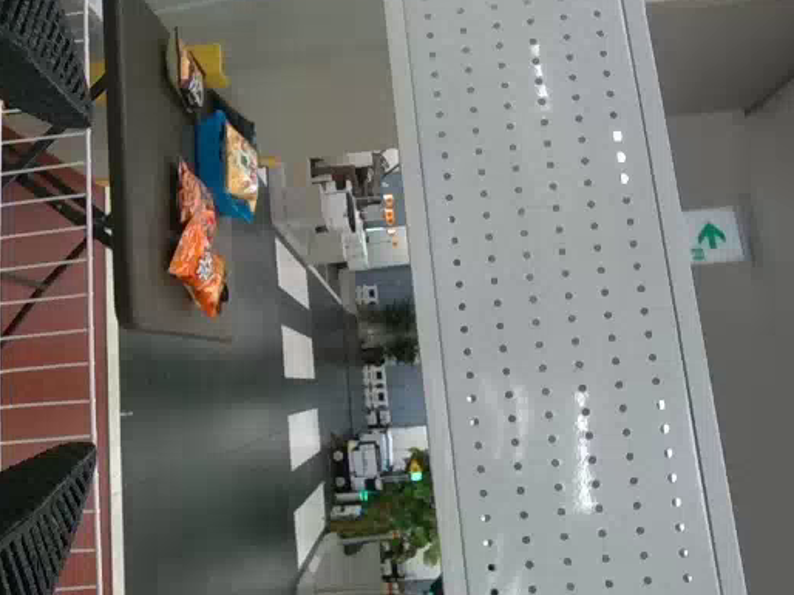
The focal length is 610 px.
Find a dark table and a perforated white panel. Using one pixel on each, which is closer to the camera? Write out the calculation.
Dark table: at (145, 240), depth ≈ 124.0 cm
Perforated white panel: at (547, 303), depth ≈ 42.5 cm
Depths: 42.5 < 124.0
Closer to the camera: perforated white panel
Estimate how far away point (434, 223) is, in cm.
44.1
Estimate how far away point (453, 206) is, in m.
0.44
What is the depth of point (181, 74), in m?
1.48
